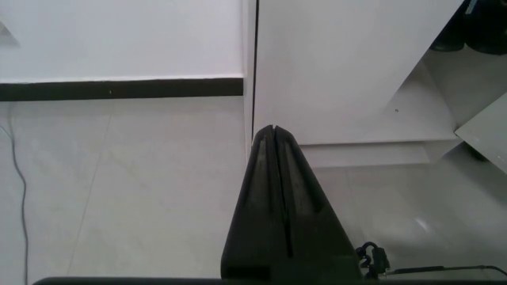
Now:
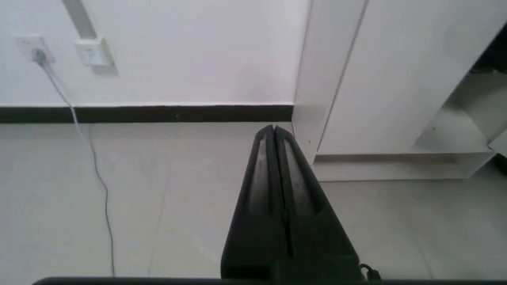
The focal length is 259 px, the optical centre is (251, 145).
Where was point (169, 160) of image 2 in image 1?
[98, 146]
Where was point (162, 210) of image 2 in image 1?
[86, 206]
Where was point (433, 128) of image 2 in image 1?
[397, 111]
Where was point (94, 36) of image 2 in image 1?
out of view
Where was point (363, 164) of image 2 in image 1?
[316, 149]
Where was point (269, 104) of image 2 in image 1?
[214, 78]
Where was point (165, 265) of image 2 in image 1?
[85, 268]
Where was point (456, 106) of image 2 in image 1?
[430, 82]
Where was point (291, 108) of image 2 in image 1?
[241, 81]
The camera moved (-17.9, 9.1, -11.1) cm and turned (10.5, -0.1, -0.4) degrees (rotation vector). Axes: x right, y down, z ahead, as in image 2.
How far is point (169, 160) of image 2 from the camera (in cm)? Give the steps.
In image 1: (98, 146)
Lens distortion: small
With the camera's turn undone = (98, 146) rotated by (-10.5, 0.1, 0.4) degrees = (96, 193)
Parallax in x = 96 − 169 = -73 px
Pixels from centre = 96 − 251 = -155 px
Depth = (focal length × move right − pixels from centre × move ahead) / parallax = (259 × (-17.9) − (-155) × (-11.1)) / (-73) = (-4636.1 − 1720.5) / (-73) = -6356.6 / (-73) = 87.1 cm
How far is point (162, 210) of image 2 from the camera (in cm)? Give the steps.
In image 1: (86, 206)
Lens distortion: small
With the camera's turn undone = (86, 206) rotated by (-10.5, 0.1, 0.4) degrees = (76, 258)
Parallax in x = 76 − 162 = -86 px
Pixels from centre = 76 − 251 = -175 px
Depth = (focal length × move right − pixels from centre × move ahead) / parallax = (259 × (-17.9) − (-175) × (-11.1)) / (-86) = (-4636.1 − 1942.5) / (-86) = -6578.6 / (-86) = 76.5 cm
